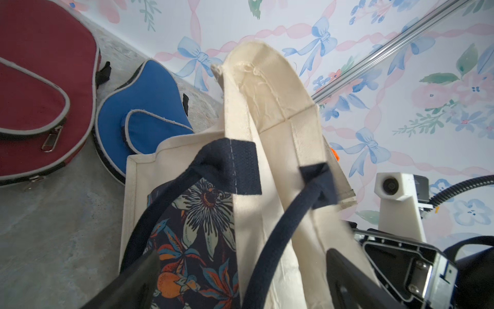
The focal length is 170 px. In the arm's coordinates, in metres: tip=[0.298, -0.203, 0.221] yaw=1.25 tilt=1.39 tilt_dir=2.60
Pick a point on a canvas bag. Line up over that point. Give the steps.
Canvas bag: pixel (271, 115)
Where the gripper would land: (234, 258)
Gap right in the picture ≈ 0.010 m
Gap up in the picture ≈ 0.119 m
Picture right, in the arm's axes = (cos(yaw), sin(yaw)) = (cos(1.25), sin(1.25)) = (0.315, 0.949)
Picture up, in the arm's axes = (-sin(yaw), cos(yaw)) = (-0.949, 0.315)
Move = gap right * picture right + gap up * picture up = 0.010 * (0.315, 0.949) + 0.119 * (-0.949, 0.315) = (-0.110, 0.047) m
Target = tip + move = (0.298, -0.203) + (-0.110, 0.047) = (0.188, -0.156) m
Length of the move = sqrt((-0.110)^2 + 0.047^2) = 0.120 m
Lined up before the move (within 0.02 m)? 0.120 >= 0.02, so no
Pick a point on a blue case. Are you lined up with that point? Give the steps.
Blue case: pixel (141, 116)
Where the gripper would land: (234, 258)
Gap right in the picture ≈ -0.075 m
Gap up in the picture ≈ 0.216 m
Picture right, in the arm's axes = (cos(yaw), sin(yaw)) = (cos(1.25), sin(1.25)) = (0.315, 0.949)
Picture up, in the arm's axes = (-sin(yaw), cos(yaw)) = (-0.949, 0.315)
Move = gap right * picture right + gap up * picture up = -0.075 * (0.315, 0.949) + 0.216 * (-0.949, 0.315) = (-0.229, -0.003) m
Target = tip + move = (0.298, -0.203) + (-0.229, -0.003) = (0.069, -0.206) m
Length of the move = sqrt((-0.229)^2 + (-0.003)^2) = 0.229 m
Lined up (within 0.02 m)? 0.229 >= 0.02, so no
